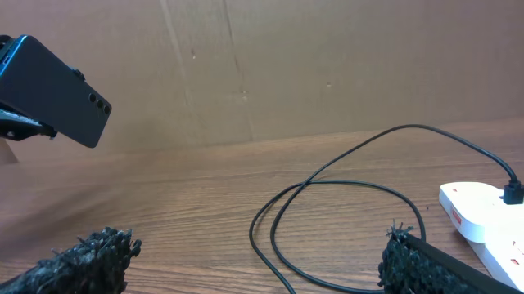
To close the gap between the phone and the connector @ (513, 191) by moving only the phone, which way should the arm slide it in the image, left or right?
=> right
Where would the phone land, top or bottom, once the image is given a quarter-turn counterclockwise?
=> bottom
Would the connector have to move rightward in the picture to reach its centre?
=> no
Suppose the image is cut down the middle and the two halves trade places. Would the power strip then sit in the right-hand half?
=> no
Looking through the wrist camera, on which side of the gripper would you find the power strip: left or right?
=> right
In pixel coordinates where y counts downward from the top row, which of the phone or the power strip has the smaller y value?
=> the phone
